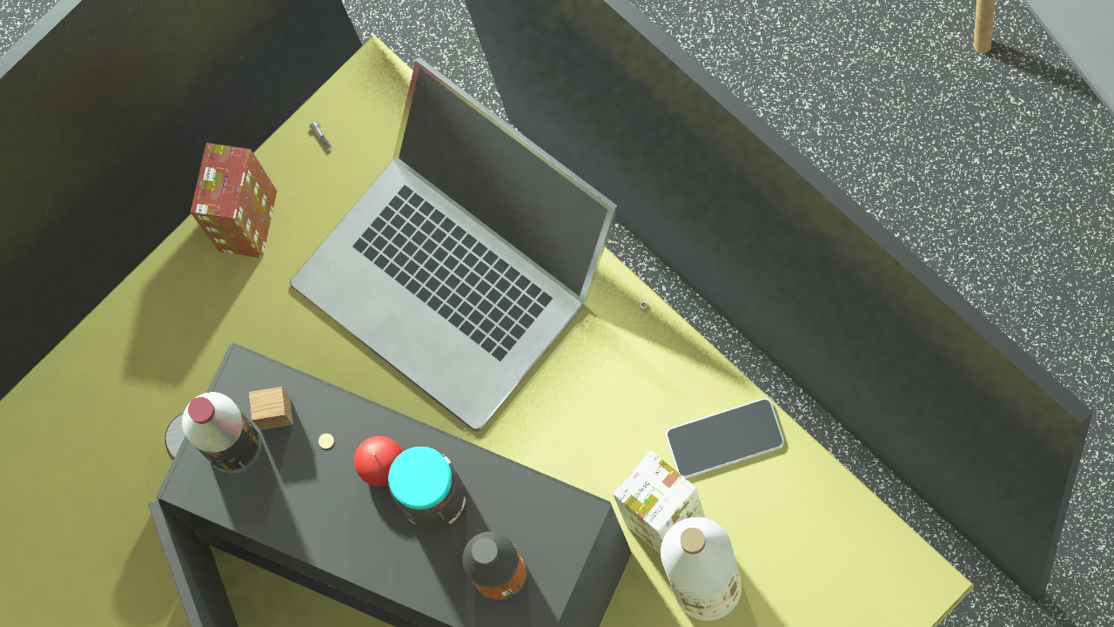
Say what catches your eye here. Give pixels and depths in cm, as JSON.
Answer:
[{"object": "box", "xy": [233, 200], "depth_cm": 393.8}, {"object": "phone", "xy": [725, 438], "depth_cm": 395.5}]

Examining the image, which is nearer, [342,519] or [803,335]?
[342,519]

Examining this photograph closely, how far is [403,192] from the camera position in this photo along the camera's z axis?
409.2cm

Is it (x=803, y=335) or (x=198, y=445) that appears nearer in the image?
(x=198, y=445)

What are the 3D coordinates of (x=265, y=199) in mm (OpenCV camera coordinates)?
(-395, -153, 4067)

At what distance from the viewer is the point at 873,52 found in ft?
15.864

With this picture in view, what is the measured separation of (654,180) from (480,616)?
0.909 m

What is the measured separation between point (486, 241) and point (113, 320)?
521 mm

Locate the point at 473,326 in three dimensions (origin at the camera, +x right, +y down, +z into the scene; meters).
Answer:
(-0.112, 0.017, 4.029)

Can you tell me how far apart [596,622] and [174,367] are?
2.237ft

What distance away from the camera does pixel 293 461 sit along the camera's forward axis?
3.707 metres

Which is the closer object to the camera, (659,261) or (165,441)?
(165,441)

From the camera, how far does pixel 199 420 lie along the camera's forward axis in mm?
3538

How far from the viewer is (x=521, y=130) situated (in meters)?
4.842

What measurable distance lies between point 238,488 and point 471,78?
1.357 m

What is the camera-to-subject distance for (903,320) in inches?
148.35

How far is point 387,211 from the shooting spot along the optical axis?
13.408 ft

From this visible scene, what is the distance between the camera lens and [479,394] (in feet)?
13.136
